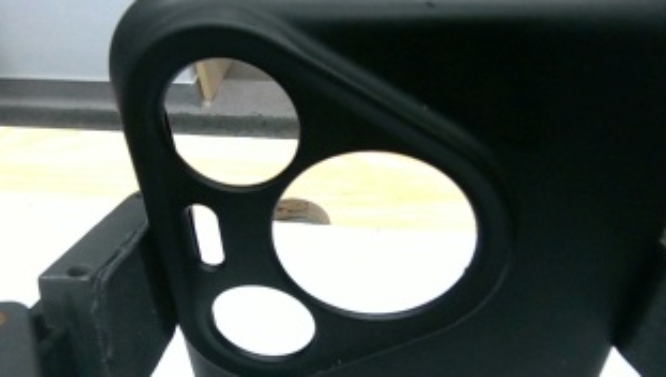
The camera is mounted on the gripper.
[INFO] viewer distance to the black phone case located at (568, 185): 5.7 centimeters
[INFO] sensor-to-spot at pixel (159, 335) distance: 7.8 centimeters
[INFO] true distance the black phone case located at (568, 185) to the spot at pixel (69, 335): 6.8 centimeters
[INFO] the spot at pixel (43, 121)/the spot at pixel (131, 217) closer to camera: the spot at pixel (131, 217)
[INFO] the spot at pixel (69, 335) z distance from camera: 6.4 centimeters
